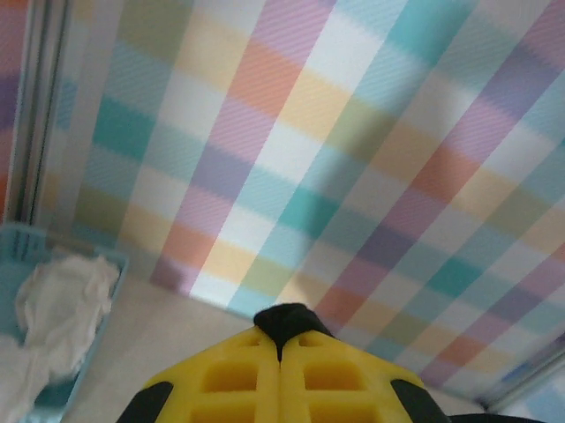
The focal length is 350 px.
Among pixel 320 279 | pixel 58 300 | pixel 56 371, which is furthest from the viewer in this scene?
pixel 320 279

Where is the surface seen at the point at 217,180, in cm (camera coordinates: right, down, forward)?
(-10.5, -5.7, 61.0)

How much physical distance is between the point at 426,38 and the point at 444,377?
0.81m

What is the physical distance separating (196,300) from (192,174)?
29.2 cm

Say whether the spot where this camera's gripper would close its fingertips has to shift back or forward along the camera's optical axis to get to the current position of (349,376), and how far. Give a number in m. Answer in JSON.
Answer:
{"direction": "back", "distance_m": 0.022}

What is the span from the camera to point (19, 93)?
1.632ft

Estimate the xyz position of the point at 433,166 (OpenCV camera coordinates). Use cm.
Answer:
(26.9, -8.0, 59.3)

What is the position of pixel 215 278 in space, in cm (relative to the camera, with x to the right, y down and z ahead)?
(-12.9, 13.9, 72.4)

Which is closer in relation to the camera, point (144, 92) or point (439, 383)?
point (144, 92)

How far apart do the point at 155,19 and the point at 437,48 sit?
1.331ft

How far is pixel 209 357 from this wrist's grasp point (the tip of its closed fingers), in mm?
26

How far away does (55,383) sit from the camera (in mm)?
434

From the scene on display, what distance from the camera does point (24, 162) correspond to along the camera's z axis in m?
0.57

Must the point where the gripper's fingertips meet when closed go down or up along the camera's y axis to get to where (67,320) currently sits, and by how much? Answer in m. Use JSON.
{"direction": "down", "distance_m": 0.123}

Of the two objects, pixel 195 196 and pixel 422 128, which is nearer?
pixel 422 128

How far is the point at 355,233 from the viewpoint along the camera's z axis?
666mm

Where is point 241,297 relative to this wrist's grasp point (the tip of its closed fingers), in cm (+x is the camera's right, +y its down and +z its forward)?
(-7.9, 14.8, 65.7)

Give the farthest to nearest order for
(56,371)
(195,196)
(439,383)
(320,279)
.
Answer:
(439,383), (320,279), (195,196), (56,371)

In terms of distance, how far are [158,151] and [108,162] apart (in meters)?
0.09

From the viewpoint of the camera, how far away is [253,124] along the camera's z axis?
1.838 feet

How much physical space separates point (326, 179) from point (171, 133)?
0.27 meters

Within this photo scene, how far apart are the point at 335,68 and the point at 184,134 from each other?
259 mm

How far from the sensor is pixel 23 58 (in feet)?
1.55

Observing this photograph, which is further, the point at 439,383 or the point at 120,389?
the point at 439,383

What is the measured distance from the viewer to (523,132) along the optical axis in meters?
0.56

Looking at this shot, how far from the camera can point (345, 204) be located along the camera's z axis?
0.63 m

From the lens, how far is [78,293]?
53.8cm
